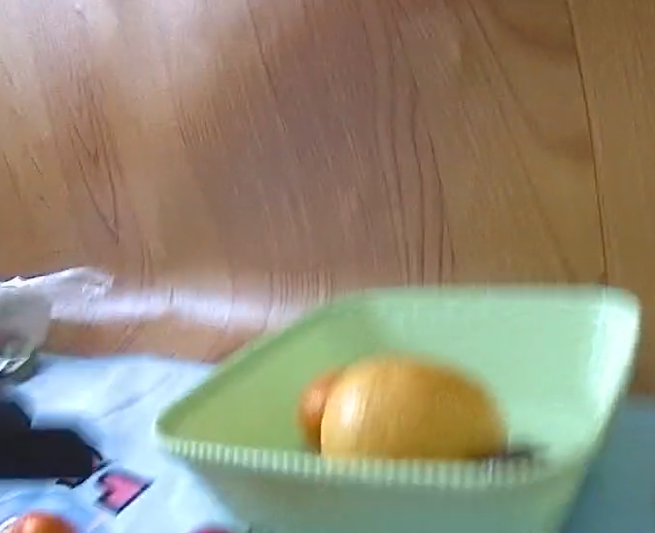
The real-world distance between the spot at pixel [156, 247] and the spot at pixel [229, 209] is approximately 96mm.
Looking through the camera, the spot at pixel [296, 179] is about 455mm away.
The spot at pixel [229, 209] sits 498mm from the camera.
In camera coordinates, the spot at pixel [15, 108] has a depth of 619mm.
